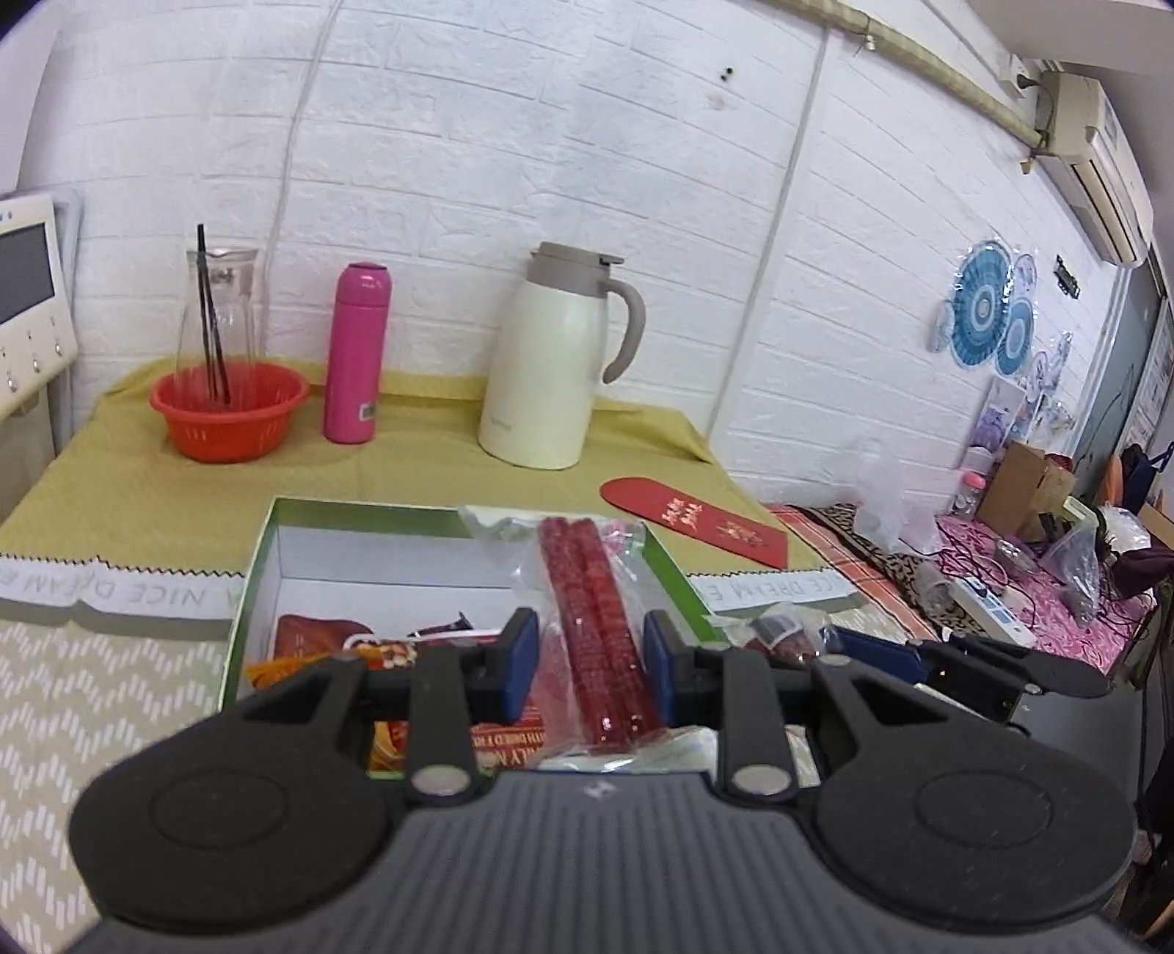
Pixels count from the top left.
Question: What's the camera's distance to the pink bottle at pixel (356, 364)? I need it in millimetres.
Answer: 541 millimetres.

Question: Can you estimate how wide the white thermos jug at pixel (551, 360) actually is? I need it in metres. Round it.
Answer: 0.15 metres.

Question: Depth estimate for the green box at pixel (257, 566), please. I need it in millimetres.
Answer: 267 millimetres.

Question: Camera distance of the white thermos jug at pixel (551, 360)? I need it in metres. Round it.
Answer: 0.60 metres.

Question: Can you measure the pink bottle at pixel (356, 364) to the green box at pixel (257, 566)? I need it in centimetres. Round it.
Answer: 33 centimetres.

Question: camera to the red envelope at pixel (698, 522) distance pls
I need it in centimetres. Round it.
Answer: 62 centimetres.

